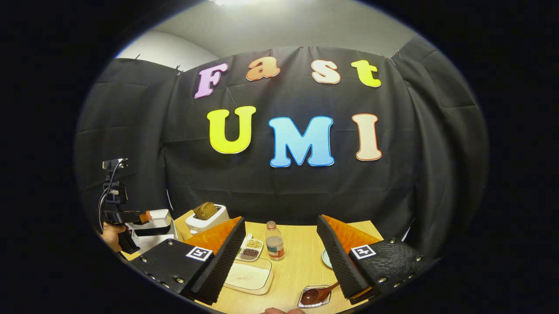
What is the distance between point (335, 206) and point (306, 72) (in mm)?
991

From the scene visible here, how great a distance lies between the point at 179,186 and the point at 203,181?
9.80 inches

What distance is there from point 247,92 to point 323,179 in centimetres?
77.0

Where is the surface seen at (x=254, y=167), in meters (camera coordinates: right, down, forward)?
(-0.148, 0.046, 0.799)

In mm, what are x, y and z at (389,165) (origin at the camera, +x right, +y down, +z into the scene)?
(664, 34, 669)

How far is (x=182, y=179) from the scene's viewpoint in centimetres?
82.7

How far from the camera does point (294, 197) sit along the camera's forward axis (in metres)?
0.775

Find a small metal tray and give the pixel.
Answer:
(305, 303)

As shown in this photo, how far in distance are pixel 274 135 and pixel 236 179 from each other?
14.54 inches

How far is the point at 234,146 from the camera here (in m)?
0.803

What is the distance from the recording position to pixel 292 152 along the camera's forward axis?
0.773 metres

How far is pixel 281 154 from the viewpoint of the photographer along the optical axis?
30.70 inches

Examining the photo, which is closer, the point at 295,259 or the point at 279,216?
the point at 295,259

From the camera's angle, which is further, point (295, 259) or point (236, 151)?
point (236, 151)

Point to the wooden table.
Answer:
(297,266)

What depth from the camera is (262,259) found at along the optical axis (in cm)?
42.3

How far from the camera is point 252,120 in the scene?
2.612 feet

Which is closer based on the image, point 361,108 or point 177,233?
point 177,233

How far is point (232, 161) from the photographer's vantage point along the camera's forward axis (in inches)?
31.91
